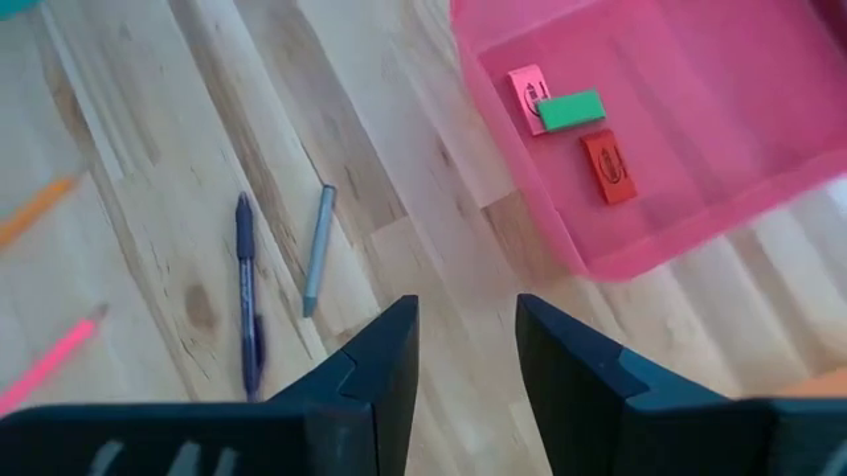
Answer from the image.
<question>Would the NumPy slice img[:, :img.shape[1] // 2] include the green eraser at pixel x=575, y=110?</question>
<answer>no</answer>
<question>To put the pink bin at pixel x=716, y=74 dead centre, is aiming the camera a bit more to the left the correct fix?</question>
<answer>no</answer>
